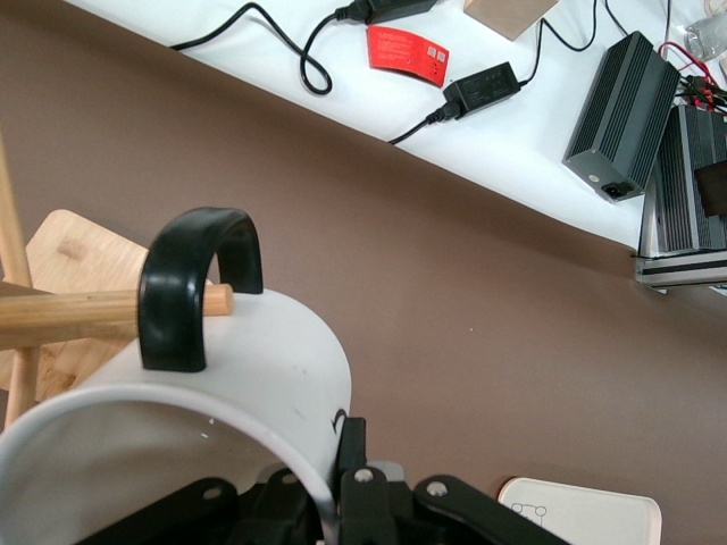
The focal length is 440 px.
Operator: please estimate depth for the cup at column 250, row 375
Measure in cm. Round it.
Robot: 11 cm
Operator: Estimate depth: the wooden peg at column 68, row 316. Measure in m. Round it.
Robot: 0.14 m
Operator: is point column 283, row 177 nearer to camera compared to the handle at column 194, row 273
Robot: no
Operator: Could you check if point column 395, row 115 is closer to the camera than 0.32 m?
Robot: no
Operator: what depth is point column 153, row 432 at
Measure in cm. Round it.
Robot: 15 cm
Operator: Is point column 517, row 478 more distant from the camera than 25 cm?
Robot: yes
